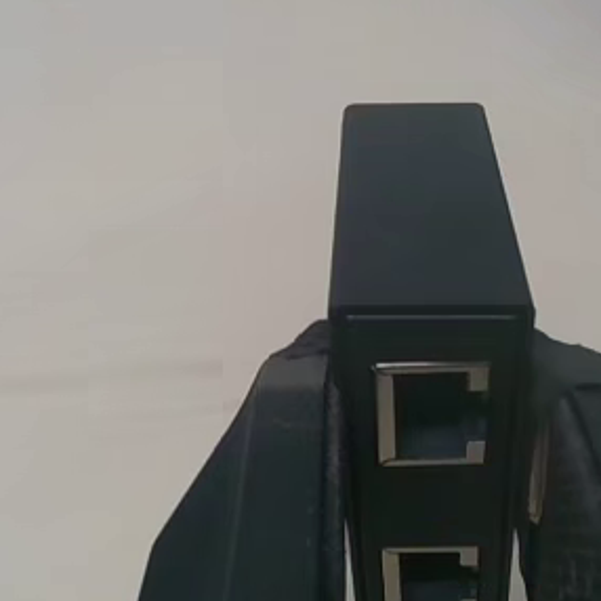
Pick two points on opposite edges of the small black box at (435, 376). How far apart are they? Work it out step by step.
True size: about 1.9 cm
Opposite edges: (333, 376), (526, 376)
Size in pixels = 526 - 333 = 193 px
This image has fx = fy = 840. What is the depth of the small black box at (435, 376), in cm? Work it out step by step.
Depth = focal length * true size / size in pixels = 840 * 1.9 / 193 = 8.3 cm
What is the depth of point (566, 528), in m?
0.07
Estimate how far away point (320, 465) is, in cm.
6.9
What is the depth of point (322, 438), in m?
0.07
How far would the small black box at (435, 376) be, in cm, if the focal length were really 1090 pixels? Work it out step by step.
Depth = focal length * true size / size in pixels = 1090 * 1.9 / 193 = 10.7 cm
